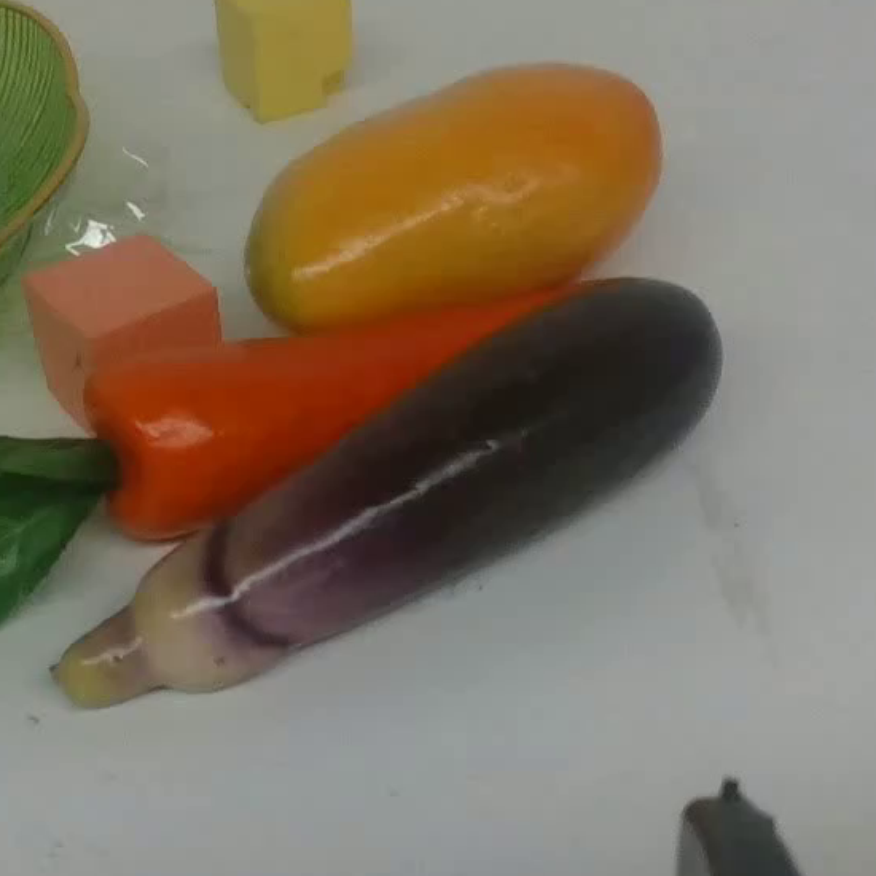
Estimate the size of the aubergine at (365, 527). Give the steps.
Physical size ≈ 16.4 cm
Endpoints: (80, 707), (709, 313)
Size in the image = √((709 − 80)² + (707 − 313)²) = 742 px
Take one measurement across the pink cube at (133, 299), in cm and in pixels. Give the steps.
Physical size ≈ 4.4 cm
Endpoints: (42, 360), (187, 264)
Size in the image = √((187 − 42)² + (360 − 264)²) = 174 px
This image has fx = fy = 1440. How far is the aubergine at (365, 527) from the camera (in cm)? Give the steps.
Depth = focal length × physical size / size in the image = 1440 × 16.4 / 742 = 31.8 cm
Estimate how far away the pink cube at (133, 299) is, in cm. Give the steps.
Depth = focal length × physical size / size in the image = 1440 × 4.4 / 174 = 36.4 cm
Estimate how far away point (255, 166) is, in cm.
46.1
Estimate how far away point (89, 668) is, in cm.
28.6
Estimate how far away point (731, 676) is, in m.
0.289
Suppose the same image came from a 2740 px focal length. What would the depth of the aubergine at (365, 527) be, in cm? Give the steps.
Depth = focal length × physical size / size in the image = 2740 × 16.4 / 742 = 60.6 cm
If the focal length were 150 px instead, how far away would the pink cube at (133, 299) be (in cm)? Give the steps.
Depth = focal length × physical size / size in the image = 150 × 4.4 / 174 = 3.8 cm
